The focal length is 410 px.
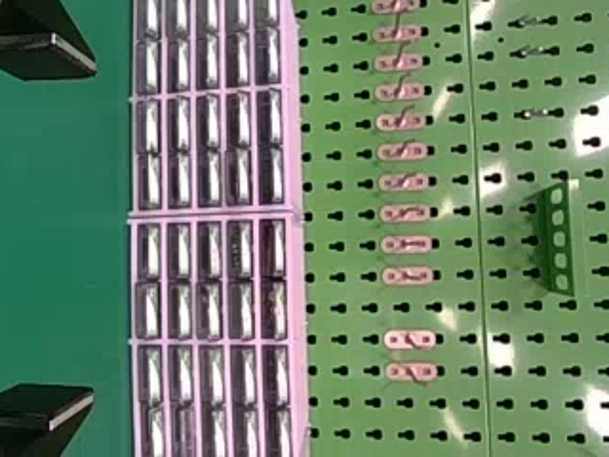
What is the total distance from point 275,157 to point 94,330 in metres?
0.302

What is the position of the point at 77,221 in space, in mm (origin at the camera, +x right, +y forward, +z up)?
(-252, 447, 7)

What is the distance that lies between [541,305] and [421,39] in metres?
0.464

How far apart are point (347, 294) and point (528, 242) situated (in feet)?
0.971

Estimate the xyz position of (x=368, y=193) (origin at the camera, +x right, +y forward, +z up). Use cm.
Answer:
(10.3, 67.0, 5.7)

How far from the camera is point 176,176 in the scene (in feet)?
1.808

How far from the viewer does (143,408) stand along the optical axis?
1.746ft

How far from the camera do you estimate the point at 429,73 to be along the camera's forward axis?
0.671 meters

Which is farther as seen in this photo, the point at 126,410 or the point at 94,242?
the point at 126,410

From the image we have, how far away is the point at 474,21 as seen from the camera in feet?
2.193

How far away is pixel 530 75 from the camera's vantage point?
654mm

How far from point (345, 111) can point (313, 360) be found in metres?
0.411

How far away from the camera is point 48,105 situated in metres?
0.410

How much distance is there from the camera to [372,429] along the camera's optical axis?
25.27 inches

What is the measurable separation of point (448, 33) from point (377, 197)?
290 mm

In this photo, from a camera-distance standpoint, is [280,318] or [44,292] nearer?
[44,292]

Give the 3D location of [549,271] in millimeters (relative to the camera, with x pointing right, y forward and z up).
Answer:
(363, 614, -64)

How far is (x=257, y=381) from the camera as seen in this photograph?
0.512 metres

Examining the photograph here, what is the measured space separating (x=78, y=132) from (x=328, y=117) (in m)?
0.380

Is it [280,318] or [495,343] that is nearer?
[280,318]

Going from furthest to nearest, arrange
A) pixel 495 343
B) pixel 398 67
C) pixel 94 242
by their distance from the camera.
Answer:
pixel 398 67
pixel 495 343
pixel 94 242

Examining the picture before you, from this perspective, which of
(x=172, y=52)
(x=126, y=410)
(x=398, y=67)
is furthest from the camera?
(x=398, y=67)

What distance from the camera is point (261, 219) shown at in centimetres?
52.9
